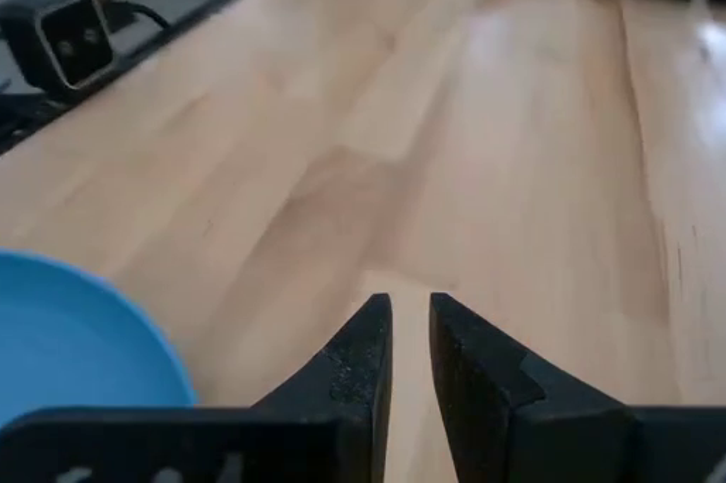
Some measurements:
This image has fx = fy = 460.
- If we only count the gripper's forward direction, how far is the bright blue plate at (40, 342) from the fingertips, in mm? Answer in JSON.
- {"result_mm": 38}
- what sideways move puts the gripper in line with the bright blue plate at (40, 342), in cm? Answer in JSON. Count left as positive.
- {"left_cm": 12.6}
